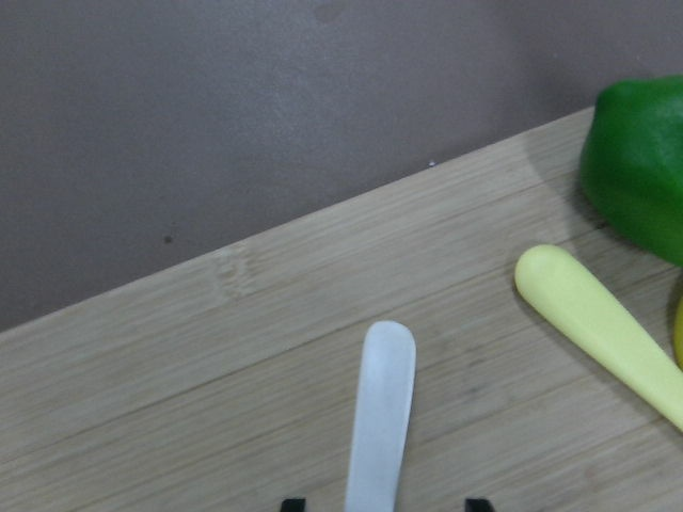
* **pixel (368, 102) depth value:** 19.7 cm
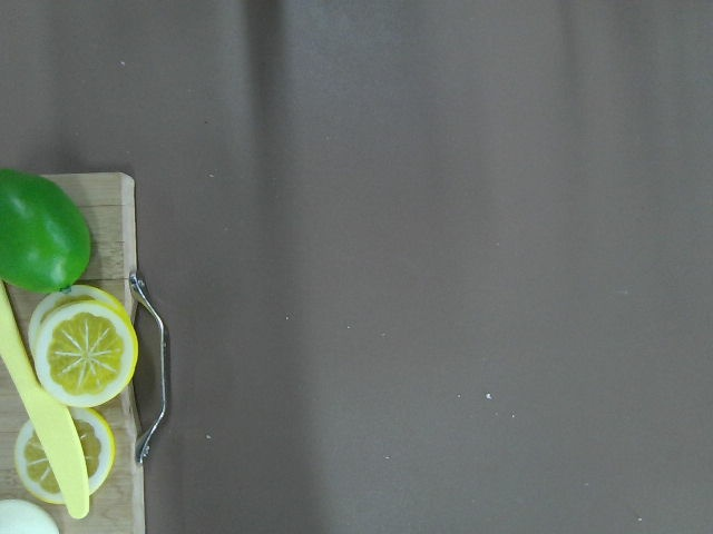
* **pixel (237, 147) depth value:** 32.9 cm
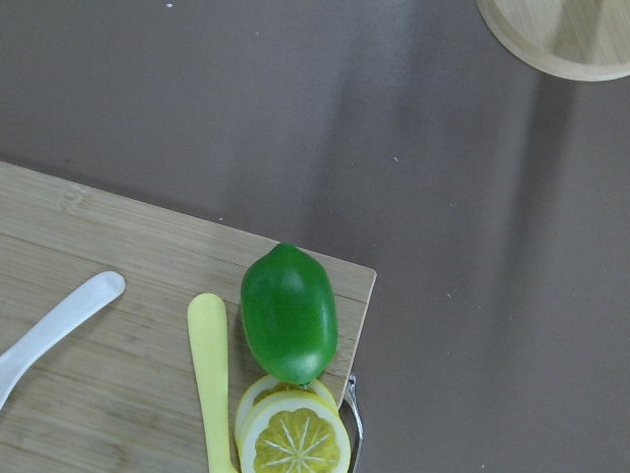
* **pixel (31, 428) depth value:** 26.6 cm
